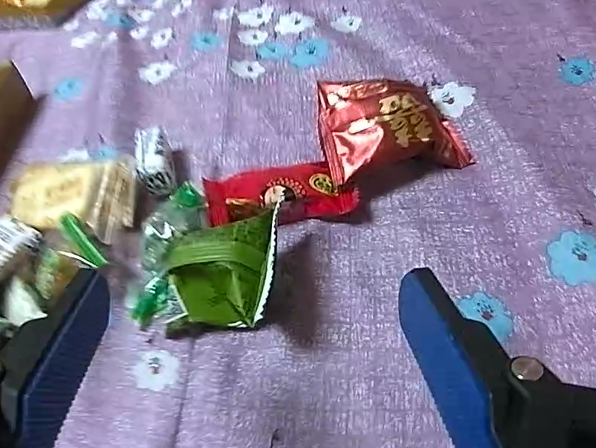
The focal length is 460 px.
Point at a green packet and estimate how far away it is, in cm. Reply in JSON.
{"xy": [220, 269], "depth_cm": 16.4}
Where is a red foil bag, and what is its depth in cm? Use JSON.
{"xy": [368, 121], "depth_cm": 19.3}
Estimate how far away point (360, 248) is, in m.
0.181
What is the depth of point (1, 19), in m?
0.448
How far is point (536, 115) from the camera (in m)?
0.197
